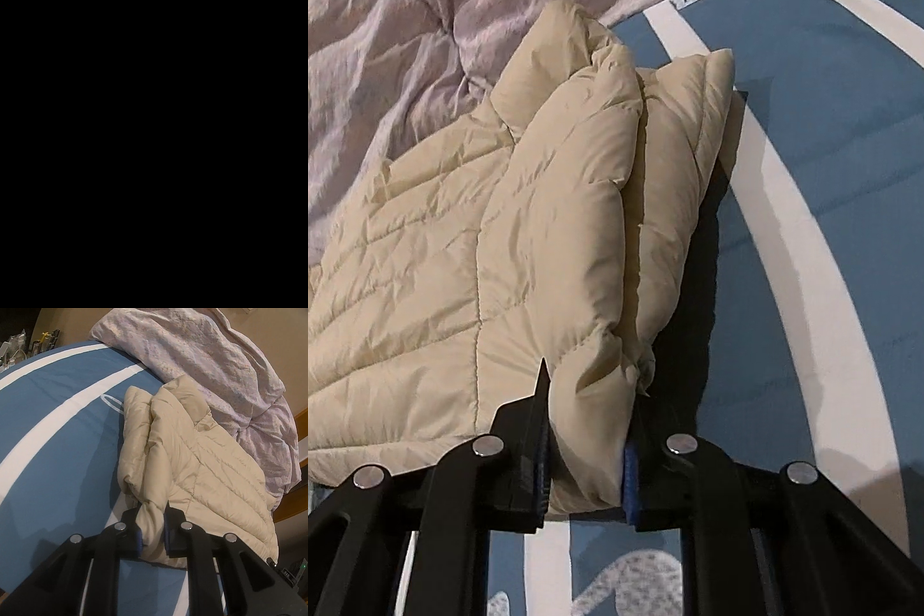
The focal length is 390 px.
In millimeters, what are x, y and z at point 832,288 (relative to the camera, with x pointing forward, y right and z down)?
(143, 89, -6)

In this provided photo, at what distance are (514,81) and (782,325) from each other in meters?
0.205

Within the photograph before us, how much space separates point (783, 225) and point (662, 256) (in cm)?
7.1

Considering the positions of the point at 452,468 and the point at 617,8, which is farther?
the point at 617,8

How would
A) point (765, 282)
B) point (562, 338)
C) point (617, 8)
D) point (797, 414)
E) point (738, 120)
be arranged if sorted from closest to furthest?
1. point (562, 338)
2. point (797, 414)
3. point (765, 282)
4. point (738, 120)
5. point (617, 8)

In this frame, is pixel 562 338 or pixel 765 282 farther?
pixel 765 282

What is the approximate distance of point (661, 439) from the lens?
0.085 metres

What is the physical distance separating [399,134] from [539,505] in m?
0.536

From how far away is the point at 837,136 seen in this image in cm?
16.1

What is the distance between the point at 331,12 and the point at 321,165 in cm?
25.4

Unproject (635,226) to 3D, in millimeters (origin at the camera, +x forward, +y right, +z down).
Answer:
(132, 7, -28)

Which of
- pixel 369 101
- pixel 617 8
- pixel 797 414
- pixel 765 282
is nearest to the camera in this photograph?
pixel 797 414

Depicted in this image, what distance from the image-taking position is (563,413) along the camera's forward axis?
93 millimetres

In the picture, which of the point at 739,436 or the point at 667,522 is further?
the point at 739,436

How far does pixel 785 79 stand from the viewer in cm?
19.0

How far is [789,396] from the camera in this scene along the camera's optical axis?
0.139 m

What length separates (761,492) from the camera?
0.073 meters

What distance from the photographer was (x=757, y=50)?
0.211 metres

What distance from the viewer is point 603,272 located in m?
0.115

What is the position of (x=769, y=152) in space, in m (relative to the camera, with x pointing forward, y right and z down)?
(0.182, 0.082, -0.079)

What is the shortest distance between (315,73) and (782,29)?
0.580 m

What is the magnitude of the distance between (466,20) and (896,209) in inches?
18.67

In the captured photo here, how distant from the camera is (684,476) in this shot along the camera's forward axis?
0.252 feet
